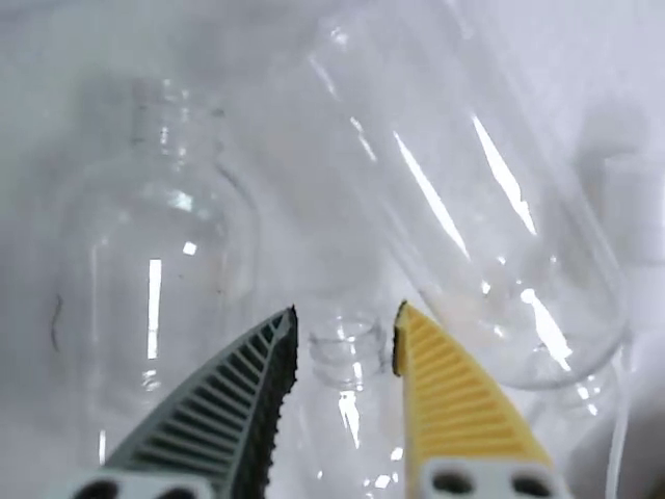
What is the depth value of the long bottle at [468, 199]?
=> approx. 124 millimeters
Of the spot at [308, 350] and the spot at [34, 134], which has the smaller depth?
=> the spot at [34, 134]
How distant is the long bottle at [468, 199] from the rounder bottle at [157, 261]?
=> approx. 86 millimeters
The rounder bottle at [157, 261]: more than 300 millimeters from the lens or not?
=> no
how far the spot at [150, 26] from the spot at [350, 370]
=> approx. 106 millimeters
